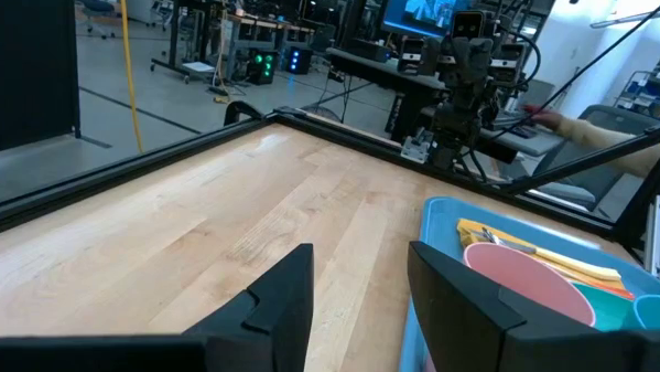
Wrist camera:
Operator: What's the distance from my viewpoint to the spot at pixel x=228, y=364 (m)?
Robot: 0.041 m
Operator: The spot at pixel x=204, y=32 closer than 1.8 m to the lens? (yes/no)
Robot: no
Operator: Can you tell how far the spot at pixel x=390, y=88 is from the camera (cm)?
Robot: 129.1 cm
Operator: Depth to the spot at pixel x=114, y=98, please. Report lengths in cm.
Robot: 295.3 cm
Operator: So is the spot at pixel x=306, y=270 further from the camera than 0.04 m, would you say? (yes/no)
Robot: yes
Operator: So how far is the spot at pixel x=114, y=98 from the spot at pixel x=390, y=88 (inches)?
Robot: 104.4 in
